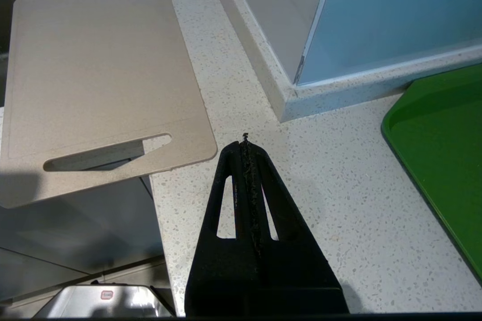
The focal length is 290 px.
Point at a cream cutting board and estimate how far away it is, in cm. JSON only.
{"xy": [98, 88], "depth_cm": 36.7}
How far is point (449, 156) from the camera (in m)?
0.347
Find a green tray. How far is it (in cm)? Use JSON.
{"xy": [450, 156], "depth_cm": 34.7}
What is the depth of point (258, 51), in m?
0.378
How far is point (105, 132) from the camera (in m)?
0.347
